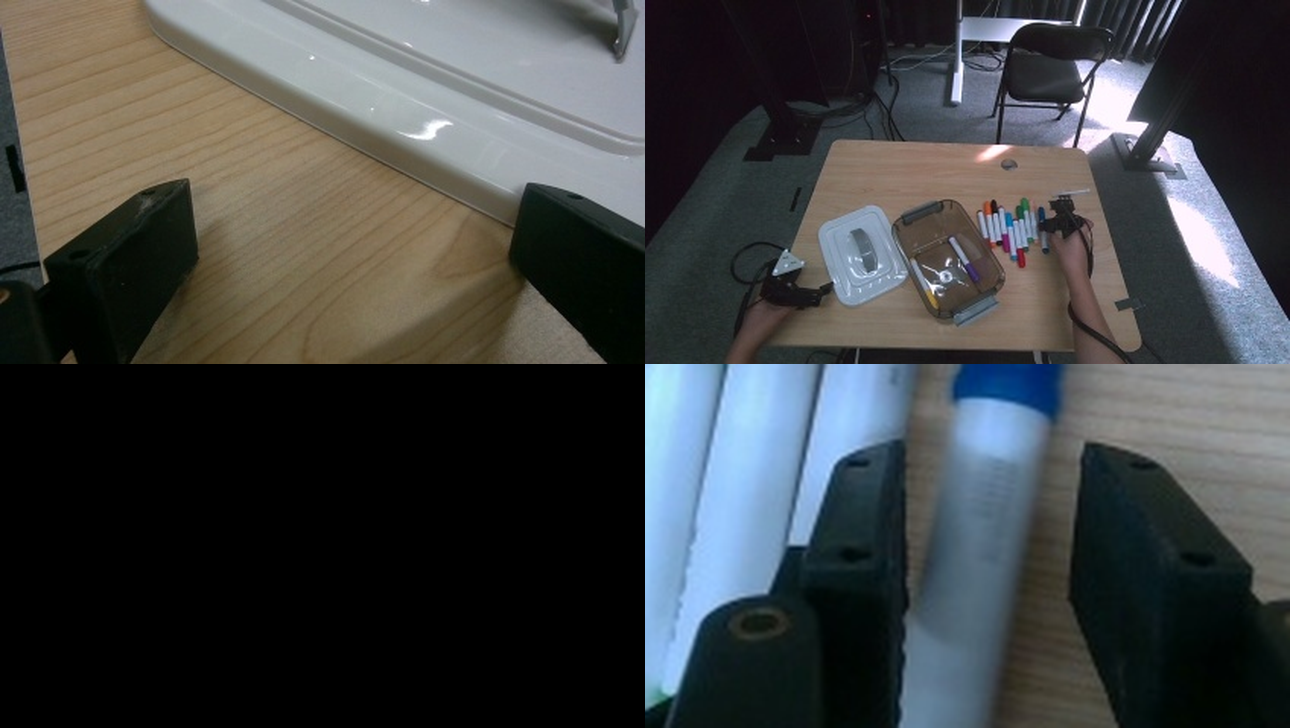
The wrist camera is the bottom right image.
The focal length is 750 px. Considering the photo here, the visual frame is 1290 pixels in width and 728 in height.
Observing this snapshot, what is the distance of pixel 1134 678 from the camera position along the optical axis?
0.267 ft

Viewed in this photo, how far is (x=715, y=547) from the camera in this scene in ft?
0.369

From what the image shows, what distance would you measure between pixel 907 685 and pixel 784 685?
4.5 centimetres

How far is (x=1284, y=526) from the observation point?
118 millimetres

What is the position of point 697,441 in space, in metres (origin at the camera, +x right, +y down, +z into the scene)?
(-0.043, -0.017, 0.117)

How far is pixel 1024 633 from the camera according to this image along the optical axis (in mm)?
121

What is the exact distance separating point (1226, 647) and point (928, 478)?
62 mm

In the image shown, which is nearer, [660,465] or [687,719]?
[687,719]

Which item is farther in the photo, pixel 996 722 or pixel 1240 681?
pixel 996 722

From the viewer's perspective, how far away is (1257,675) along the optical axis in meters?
0.070

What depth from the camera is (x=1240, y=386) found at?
0.121 m

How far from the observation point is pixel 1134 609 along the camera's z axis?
8.1 cm

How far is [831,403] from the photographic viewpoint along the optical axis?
0.370 ft

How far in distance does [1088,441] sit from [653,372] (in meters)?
0.072

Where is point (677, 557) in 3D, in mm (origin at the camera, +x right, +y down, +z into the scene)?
(-46, 2, 115)

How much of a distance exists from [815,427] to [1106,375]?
0.160 ft

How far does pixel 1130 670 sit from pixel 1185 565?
1.5 centimetres

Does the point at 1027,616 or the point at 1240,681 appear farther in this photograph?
the point at 1027,616

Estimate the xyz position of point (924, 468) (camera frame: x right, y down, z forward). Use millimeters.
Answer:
(-7, -13, 125)

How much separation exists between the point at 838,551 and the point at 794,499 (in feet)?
0.148

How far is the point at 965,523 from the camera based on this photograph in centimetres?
10.9
